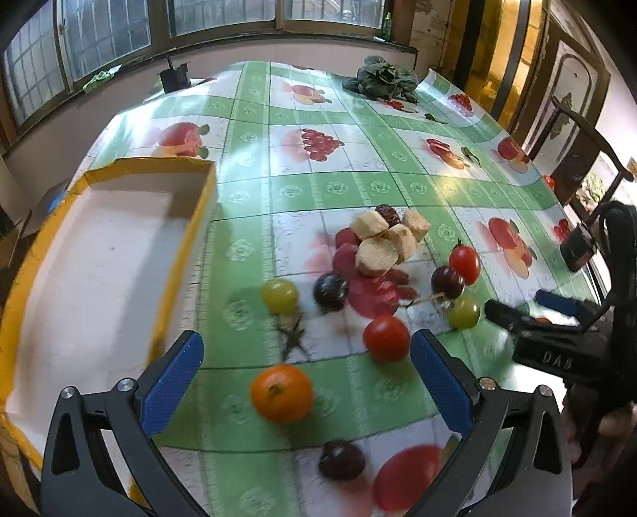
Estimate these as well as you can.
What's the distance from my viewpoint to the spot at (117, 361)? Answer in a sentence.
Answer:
It's 0.134 metres away.
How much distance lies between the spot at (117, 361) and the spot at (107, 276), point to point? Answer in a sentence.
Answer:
It comes to 0.080 metres.
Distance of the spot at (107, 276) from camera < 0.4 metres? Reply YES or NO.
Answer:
YES
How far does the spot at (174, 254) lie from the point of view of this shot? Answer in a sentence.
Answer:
The depth is 0.188 metres.
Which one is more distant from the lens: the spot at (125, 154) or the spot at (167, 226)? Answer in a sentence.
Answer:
The spot at (125, 154) lies farther out.
